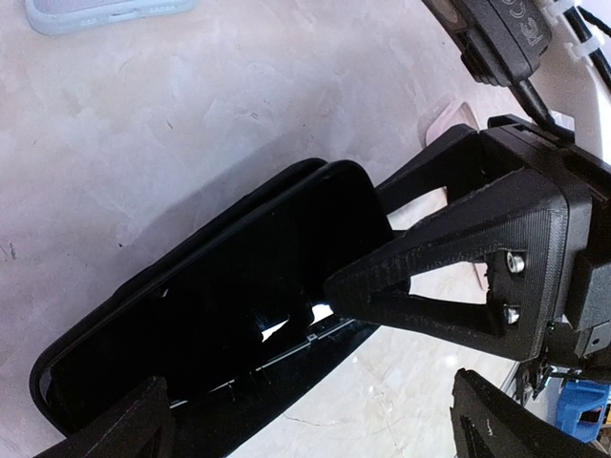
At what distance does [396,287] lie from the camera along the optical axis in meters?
0.119

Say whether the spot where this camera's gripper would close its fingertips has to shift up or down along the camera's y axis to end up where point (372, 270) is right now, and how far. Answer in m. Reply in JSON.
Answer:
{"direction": "up", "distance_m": 0.038}

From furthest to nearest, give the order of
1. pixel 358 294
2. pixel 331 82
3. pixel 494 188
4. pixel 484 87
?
pixel 484 87, pixel 331 82, pixel 358 294, pixel 494 188

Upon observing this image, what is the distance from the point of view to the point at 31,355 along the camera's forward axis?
8.3 centimetres

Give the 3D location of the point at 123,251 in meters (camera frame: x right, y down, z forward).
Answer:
(-0.064, 0.008, 0.106)

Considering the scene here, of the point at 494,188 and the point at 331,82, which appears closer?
the point at 494,188

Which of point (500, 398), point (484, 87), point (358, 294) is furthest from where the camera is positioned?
point (484, 87)

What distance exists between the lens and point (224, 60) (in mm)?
129

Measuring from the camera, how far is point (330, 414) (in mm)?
158

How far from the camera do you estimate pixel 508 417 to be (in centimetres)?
6.2

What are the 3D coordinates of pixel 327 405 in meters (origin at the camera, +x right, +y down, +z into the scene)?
(0.011, 0.090, 0.157)

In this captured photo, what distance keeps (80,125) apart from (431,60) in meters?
0.233

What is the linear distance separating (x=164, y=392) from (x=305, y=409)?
81mm

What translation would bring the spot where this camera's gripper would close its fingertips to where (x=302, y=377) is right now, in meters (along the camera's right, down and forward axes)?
(-0.003, 0.007, 0.030)

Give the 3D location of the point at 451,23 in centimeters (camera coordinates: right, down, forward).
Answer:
(4.7, -6.8, 8.9)

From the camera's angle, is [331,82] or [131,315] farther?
[331,82]

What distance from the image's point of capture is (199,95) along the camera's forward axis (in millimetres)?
123

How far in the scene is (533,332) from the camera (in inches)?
3.45

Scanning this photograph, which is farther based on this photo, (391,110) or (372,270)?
(391,110)

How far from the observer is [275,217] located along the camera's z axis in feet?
0.388

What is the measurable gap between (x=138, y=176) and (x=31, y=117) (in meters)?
0.048

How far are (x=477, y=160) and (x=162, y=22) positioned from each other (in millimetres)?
141

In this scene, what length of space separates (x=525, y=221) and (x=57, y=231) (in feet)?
0.466

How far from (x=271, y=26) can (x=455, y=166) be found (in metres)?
0.107

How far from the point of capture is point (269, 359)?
0.117 m

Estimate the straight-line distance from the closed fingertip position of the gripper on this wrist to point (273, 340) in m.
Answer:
0.029

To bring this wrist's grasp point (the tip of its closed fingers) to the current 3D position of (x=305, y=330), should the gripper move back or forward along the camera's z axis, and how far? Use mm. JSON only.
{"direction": "forward", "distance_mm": 31}
